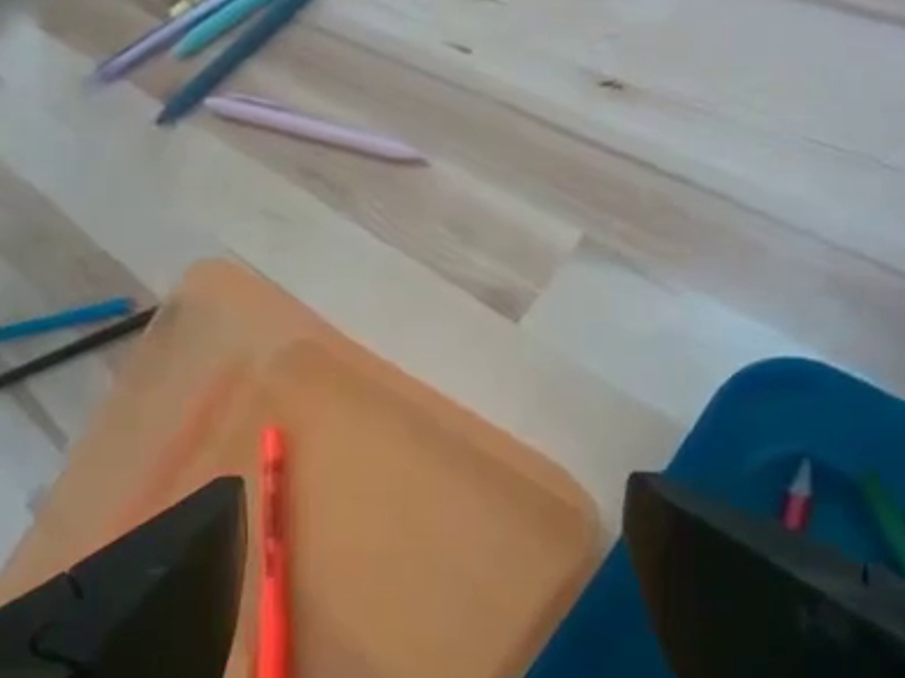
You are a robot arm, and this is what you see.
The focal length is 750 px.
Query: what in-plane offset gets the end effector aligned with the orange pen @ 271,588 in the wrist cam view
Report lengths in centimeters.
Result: left 4.8 / down 13.6
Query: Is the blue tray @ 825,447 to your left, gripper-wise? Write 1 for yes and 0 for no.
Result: 0
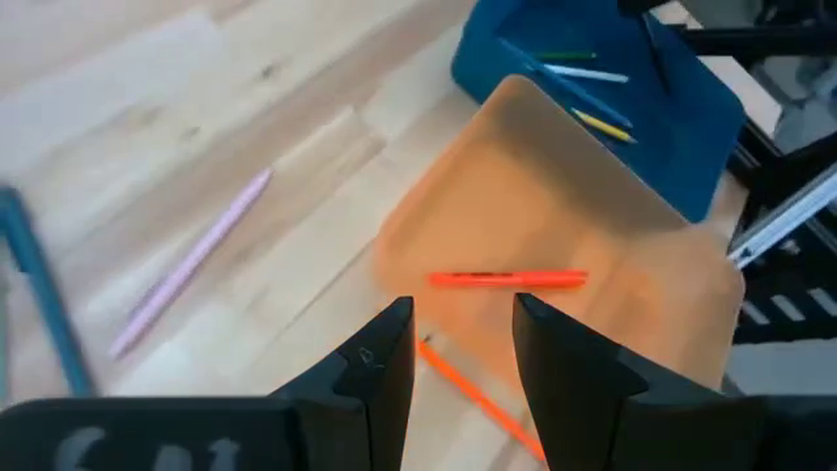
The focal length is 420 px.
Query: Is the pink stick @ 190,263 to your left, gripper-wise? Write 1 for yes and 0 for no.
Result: 1
